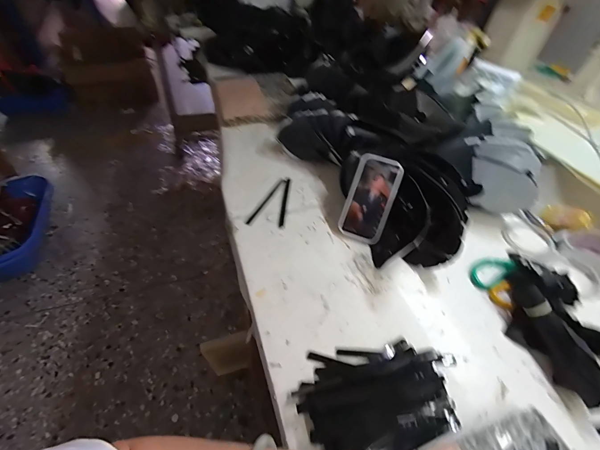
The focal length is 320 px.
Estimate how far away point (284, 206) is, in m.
0.724
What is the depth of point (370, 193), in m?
0.639
